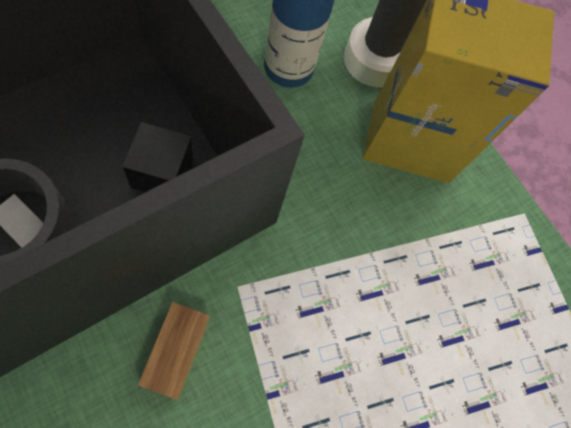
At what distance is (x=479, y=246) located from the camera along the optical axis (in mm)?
514

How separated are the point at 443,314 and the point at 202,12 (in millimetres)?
332

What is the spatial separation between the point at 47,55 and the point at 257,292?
0.989ft

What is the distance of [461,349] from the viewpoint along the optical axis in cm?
47.6

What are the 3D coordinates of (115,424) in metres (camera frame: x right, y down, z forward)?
(-0.137, 0.170, 0.418)

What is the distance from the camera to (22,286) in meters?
0.292

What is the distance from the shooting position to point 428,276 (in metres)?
0.497

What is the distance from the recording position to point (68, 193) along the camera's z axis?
47.8 cm

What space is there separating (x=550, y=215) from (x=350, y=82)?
102.5 centimetres

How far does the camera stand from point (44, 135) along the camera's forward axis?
1.624 ft

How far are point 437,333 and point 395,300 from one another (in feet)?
0.152

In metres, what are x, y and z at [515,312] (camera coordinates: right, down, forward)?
(0.214, 0.092, 0.495)

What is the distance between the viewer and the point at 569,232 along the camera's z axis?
53.59 inches

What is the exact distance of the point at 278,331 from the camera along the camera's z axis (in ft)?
1.512

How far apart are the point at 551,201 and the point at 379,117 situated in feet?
3.540

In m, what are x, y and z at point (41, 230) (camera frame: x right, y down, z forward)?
(-0.196, 0.013, 0.415)

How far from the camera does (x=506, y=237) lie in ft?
1.710
